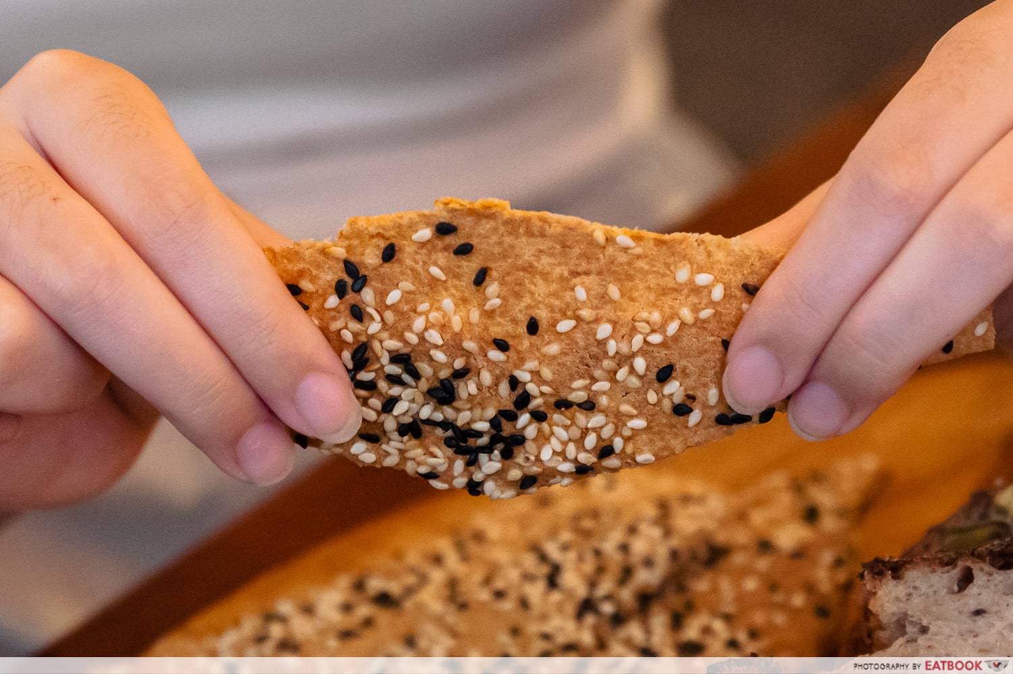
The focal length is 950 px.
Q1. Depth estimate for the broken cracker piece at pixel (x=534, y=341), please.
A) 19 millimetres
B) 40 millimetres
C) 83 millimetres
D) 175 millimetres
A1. D)

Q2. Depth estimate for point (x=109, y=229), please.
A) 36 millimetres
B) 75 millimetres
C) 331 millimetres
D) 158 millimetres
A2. D)

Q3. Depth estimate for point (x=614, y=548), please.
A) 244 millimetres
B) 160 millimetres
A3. A)

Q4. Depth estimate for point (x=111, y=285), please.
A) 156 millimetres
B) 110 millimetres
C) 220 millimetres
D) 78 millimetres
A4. A)

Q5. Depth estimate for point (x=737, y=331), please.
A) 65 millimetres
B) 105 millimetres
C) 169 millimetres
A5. C)

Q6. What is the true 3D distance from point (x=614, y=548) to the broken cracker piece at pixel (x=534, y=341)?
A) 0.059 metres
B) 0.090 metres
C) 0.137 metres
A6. B)

